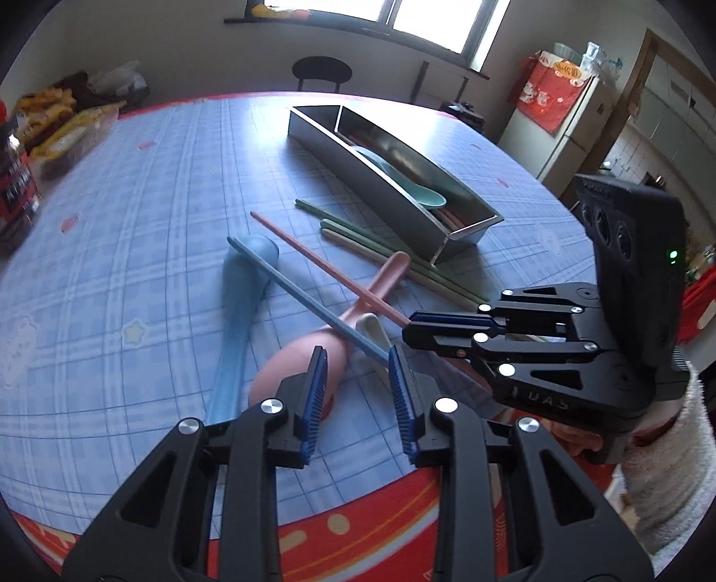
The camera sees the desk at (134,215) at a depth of 0.181 m.
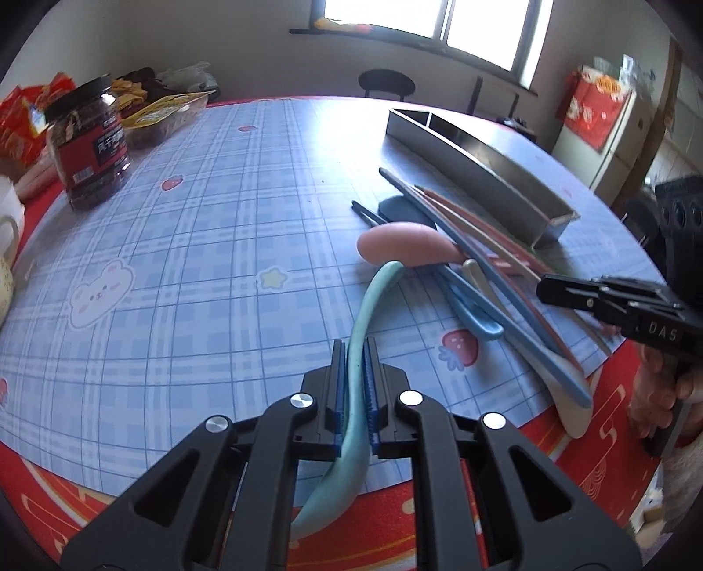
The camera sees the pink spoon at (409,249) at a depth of 0.164 m.
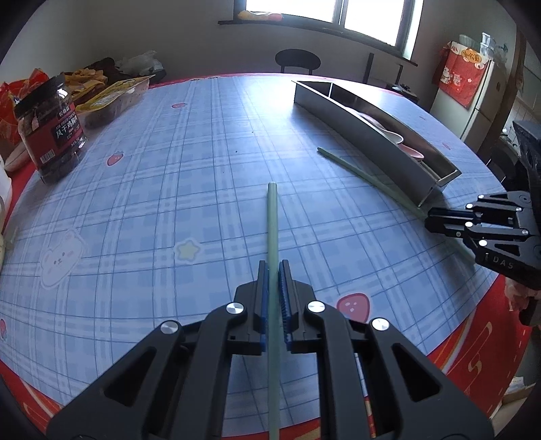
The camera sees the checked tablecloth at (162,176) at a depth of 0.182 m.
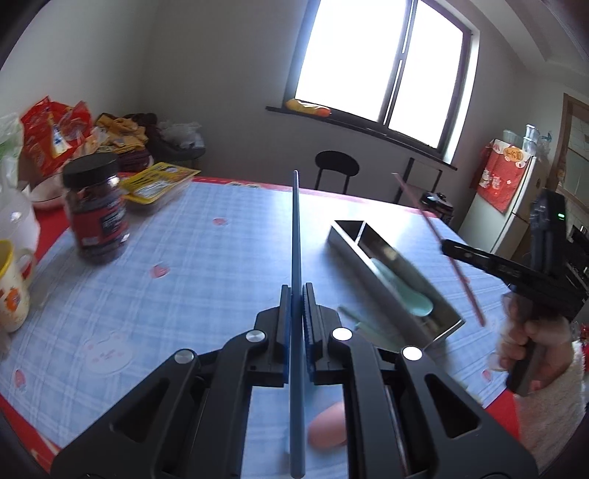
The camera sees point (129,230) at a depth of 0.317 m.
